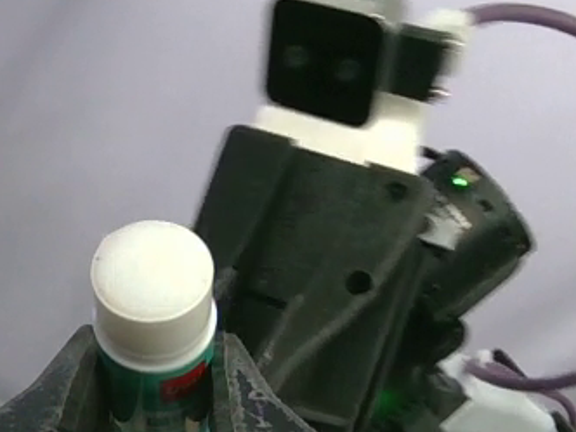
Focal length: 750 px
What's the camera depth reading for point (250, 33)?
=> That's 768 mm.
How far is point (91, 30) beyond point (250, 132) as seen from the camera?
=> Estimated 526 mm.
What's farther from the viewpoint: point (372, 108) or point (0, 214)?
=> That would be point (0, 214).
